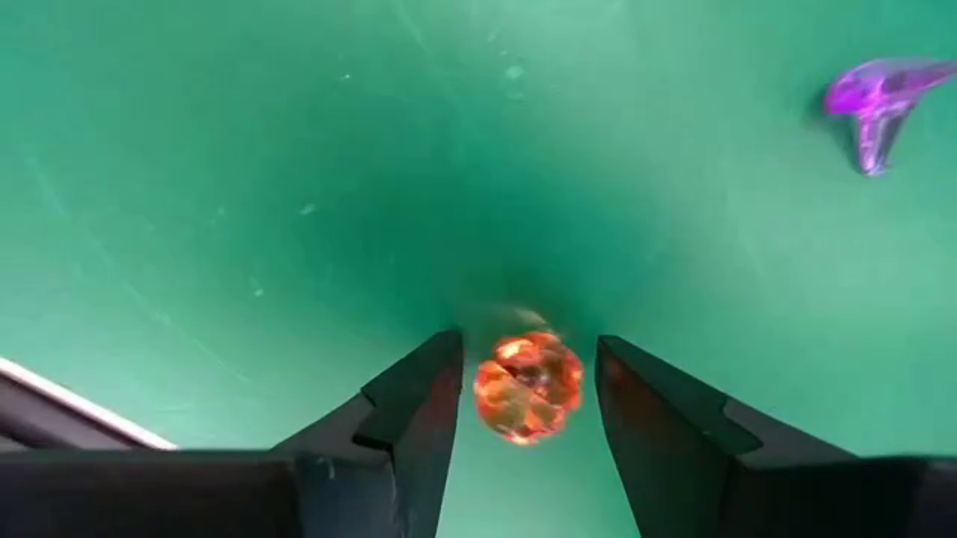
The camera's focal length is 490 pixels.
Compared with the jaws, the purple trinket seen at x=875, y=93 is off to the right.
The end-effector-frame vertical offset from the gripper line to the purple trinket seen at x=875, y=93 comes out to 5.5 cm up.
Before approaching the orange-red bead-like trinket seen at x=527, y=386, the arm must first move 0.2 cm left and 0.2 cm down.
